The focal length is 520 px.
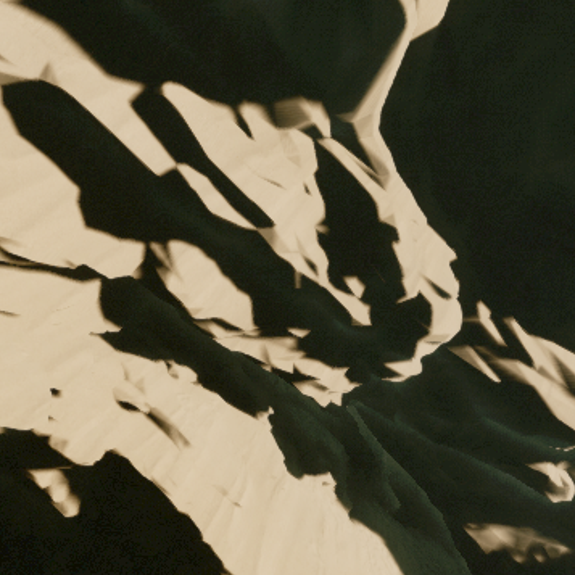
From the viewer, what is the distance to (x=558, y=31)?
14877 mm

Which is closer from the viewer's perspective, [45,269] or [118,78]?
[118,78]

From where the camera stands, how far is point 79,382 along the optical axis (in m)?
10.9

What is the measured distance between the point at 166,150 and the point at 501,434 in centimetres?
1717

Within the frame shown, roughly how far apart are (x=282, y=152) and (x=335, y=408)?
1162cm

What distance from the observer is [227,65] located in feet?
33.5

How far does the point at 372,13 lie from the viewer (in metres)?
8.81

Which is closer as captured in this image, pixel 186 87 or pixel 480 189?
pixel 186 87

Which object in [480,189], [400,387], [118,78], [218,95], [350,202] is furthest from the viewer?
[400,387]

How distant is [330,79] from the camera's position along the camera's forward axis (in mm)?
10790

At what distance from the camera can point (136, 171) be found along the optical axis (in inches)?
428

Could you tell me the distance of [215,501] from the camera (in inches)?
521

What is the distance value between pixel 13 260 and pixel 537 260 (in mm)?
16183

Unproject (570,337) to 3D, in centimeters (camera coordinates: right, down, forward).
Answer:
(1080, 185, 1905)

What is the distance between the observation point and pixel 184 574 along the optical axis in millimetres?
14437

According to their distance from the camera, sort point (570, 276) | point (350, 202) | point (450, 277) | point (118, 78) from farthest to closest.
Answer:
1. point (570, 276)
2. point (450, 277)
3. point (350, 202)
4. point (118, 78)

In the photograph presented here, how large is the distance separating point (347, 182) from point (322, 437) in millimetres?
12123

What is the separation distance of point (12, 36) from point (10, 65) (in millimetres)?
466

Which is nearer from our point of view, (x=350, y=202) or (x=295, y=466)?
(x=350, y=202)

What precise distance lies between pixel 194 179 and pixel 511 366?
12619 mm

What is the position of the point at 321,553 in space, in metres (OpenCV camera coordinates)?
(1.10, 8.12, 16.33)

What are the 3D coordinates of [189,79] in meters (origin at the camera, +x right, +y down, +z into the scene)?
(-1.95, -4.20, 10.27)

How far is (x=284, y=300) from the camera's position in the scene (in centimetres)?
1418
